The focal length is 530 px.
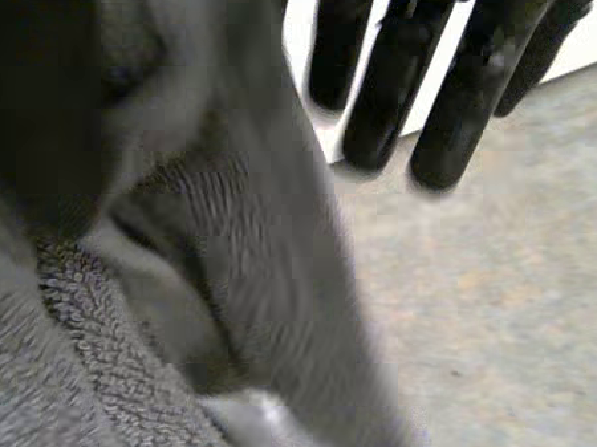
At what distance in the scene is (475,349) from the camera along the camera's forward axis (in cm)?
60.6

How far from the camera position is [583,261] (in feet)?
2.006

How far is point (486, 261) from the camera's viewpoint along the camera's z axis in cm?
65.6

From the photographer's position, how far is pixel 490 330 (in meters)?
0.611

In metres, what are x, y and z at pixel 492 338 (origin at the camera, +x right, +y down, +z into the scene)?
(0.218, 0.130, 0.605)

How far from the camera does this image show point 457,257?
26.55 inches

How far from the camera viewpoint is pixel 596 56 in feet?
2.467

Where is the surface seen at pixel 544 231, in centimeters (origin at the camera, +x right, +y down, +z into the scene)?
(29.6, 0.9, 64.7)

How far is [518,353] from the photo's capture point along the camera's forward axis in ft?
1.926

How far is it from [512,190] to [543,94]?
0.547ft

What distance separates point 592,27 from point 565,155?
19.7cm

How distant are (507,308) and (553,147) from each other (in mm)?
234

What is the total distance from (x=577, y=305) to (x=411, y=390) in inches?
8.01

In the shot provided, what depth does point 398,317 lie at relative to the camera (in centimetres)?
66.2

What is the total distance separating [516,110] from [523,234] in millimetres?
205

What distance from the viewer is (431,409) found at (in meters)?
0.591

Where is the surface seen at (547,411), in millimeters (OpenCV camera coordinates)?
(251, 191, 547)

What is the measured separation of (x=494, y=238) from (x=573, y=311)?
12.5 centimetres
